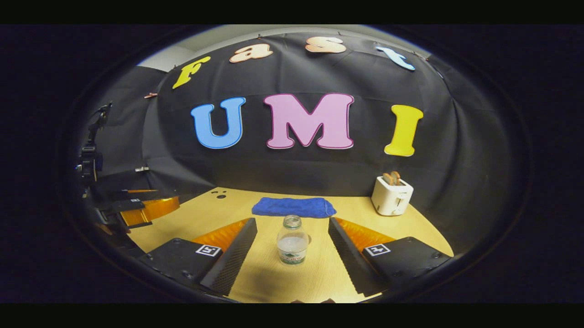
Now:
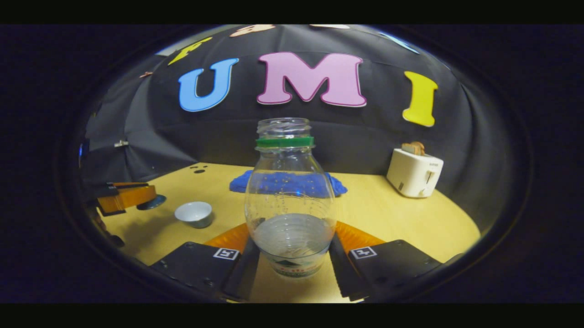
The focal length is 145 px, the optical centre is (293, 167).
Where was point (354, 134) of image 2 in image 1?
[343, 168]
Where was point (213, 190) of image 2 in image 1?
[238, 214]
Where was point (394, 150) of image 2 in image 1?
[377, 178]
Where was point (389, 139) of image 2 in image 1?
[373, 169]
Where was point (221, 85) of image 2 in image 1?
[235, 127]
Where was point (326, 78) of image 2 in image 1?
[321, 124]
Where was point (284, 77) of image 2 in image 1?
[287, 124]
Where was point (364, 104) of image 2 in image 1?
[351, 145]
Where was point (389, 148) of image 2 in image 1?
[373, 176]
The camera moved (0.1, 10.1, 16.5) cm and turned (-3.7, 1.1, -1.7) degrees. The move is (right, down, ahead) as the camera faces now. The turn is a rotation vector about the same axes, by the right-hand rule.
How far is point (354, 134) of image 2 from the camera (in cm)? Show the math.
Match in image 1: (343, 168)
Lens distortion: too large to triangulate
Estimated depth ≈ 46.1 cm
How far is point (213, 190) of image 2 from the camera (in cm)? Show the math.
Match in image 1: (238, 214)
Lens distortion: too large to triangulate
Estimated depth ≈ 36.6 cm
